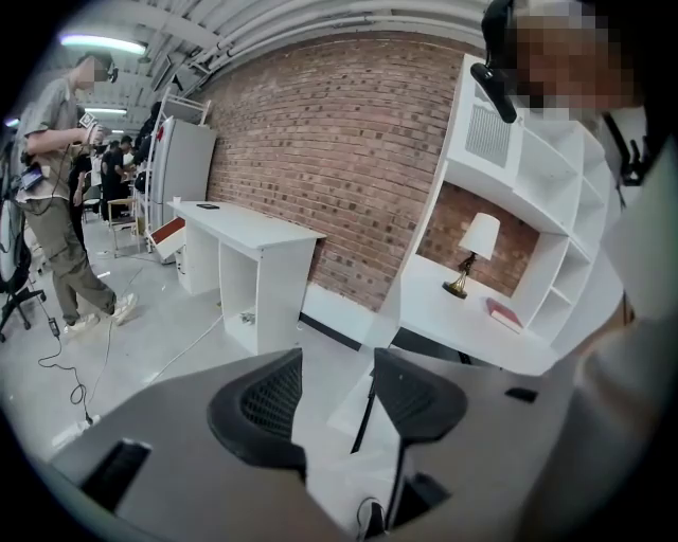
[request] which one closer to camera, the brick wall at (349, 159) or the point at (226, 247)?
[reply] the point at (226, 247)
